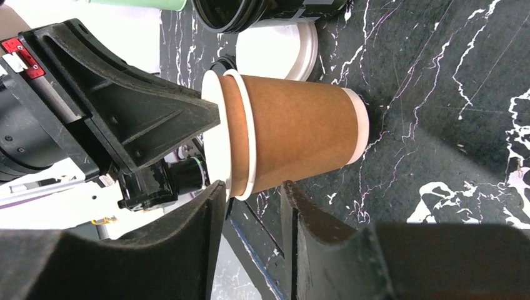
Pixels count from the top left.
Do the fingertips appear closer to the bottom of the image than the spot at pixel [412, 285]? No.
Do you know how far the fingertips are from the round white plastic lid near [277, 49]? Around 0.153 meters to the round white plastic lid near [277, 49].
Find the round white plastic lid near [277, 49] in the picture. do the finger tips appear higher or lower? In the picture, the finger tips appear lower than the round white plastic lid near [277, 49].
